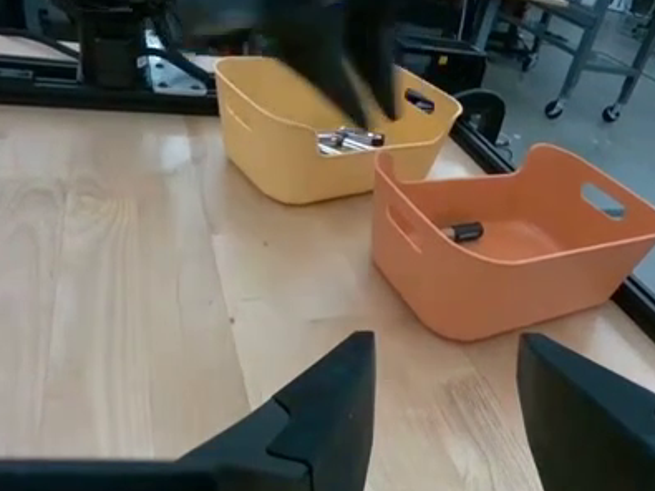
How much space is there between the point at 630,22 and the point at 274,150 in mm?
5005

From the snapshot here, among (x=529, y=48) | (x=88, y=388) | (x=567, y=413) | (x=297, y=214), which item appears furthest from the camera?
(x=529, y=48)

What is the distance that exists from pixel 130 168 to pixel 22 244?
0.119 meters

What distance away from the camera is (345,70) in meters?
0.322

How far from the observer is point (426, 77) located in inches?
94.31

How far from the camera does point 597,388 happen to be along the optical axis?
74mm

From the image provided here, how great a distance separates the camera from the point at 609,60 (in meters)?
3.478

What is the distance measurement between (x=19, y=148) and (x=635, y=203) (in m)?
0.486

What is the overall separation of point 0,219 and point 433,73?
2266mm

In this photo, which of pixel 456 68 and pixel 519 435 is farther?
pixel 456 68

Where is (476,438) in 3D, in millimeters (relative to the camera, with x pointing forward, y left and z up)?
(287, -82, -106)

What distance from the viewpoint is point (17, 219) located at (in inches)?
15.14

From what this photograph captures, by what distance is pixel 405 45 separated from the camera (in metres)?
2.343

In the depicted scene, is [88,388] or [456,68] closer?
[88,388]

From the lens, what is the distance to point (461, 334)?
1.117ft

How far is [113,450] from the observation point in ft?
0.844

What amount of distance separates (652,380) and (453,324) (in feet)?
0.486

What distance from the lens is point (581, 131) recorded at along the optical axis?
3383mm

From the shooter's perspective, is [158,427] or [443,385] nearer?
[158,427]

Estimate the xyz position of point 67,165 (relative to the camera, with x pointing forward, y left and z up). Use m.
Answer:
(0.451, 0.200, 0.062)

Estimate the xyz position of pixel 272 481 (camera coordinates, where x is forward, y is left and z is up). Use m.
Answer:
(0.048, 0.005, -0.021)

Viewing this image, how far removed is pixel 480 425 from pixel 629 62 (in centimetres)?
420.4

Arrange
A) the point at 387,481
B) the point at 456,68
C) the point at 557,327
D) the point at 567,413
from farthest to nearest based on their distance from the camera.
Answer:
the point at 456,68, the point at 557,327, the point at 387,481, the point at 567,413
